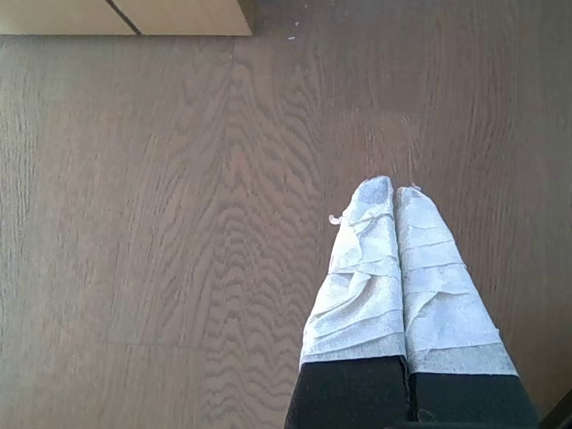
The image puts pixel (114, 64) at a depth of 735 millimetres.
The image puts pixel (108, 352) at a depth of 675 millimetres.
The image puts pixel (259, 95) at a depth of 702 millimetres.
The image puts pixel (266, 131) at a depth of 692 millimetres.
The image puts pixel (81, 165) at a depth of 719 millimetres.
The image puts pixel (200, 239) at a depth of 681 millimetres.
